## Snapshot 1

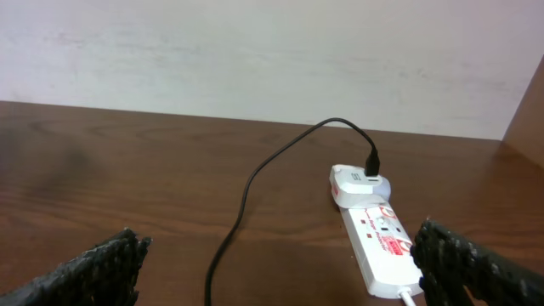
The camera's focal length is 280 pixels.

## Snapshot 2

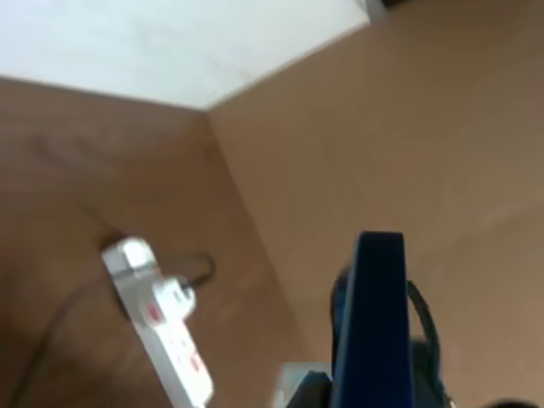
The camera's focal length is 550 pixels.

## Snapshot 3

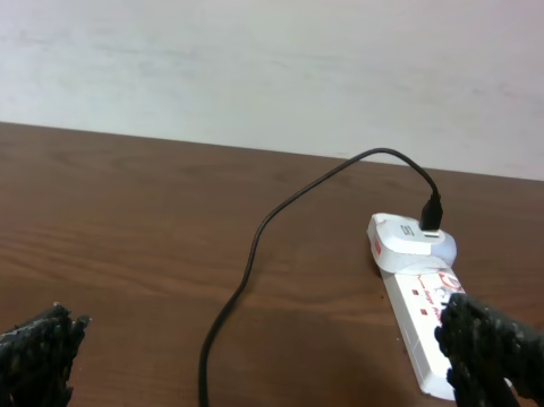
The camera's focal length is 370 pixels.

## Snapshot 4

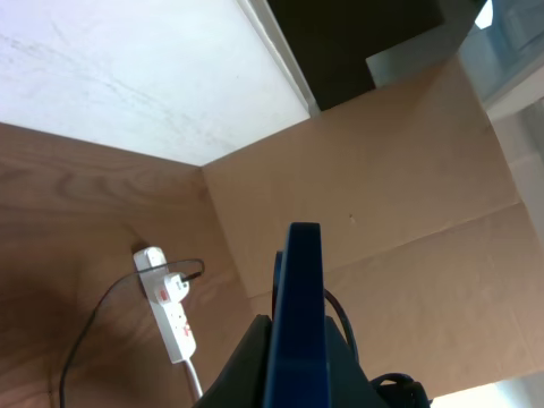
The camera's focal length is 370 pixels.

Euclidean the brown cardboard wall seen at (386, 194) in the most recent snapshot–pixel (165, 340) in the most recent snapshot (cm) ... 62.4
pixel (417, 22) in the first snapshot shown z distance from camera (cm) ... 52.7
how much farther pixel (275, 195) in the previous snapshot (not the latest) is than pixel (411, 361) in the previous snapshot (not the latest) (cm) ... 20.6
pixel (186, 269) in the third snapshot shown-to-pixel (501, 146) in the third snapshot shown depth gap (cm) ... 25.5
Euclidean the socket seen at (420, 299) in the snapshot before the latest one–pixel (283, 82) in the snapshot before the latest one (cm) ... 38.2
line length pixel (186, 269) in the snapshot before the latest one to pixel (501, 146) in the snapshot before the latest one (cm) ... 53.9
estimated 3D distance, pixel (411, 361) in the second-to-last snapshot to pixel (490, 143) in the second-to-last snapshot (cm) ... 45.1
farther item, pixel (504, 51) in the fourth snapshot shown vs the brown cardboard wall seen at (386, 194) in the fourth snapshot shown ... pixel (504, 51) in the fourth snapshot shown
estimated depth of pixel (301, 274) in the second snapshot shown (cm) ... 102.8
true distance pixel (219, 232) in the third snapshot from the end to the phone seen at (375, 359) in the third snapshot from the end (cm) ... 86.5
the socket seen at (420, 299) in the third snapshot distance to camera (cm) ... 31.5
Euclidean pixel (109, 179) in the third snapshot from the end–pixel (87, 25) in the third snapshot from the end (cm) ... 20.3
